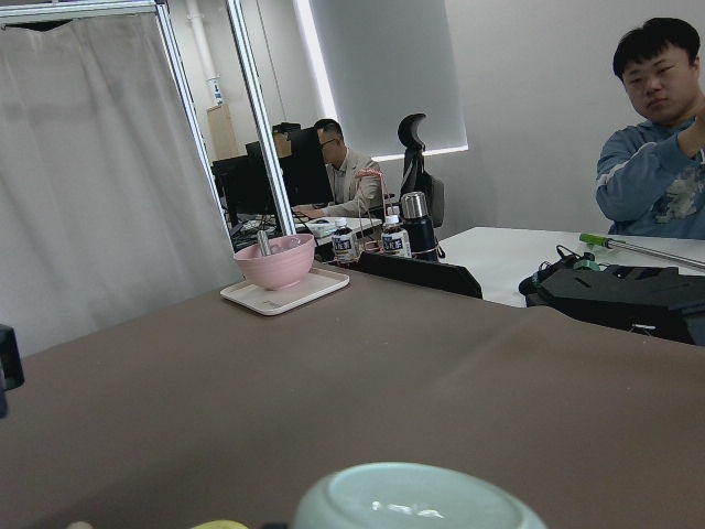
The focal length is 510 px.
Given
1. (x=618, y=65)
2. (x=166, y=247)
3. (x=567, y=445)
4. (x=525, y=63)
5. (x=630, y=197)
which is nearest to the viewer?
(x=567, y=445)

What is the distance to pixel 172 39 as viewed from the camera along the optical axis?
184.5cm

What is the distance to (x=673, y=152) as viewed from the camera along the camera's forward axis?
4.065 ft

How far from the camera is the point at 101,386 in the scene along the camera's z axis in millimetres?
878

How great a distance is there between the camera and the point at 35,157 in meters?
1.622

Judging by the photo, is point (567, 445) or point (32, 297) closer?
point (567, 445)

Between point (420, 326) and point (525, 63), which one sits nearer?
point (420, 326)

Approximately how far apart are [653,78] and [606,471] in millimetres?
1407

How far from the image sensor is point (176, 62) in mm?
1861

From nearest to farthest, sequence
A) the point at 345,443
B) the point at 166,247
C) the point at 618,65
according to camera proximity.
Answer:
the point at 345,443, the point at 618,65, the point at 166,247

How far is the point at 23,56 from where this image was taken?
1.595m

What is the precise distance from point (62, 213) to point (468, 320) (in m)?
1.446

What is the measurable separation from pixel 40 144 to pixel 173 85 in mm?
495

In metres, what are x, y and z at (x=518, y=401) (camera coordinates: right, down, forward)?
(0.183, 0.155, 0.567)

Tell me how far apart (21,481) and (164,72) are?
1.563 metres

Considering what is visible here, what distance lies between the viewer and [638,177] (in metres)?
1.315

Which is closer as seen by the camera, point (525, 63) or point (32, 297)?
point (32, 297)

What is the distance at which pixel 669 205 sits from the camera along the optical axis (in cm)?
138.7

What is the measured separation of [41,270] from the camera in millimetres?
1633

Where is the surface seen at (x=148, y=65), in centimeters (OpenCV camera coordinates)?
(-72.8, -69.8, 180.1)

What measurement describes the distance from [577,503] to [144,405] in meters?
0.612

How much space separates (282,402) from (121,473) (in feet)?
0.677

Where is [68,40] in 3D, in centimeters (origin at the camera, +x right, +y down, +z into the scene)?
(-93.5, -73.0, 166.4)
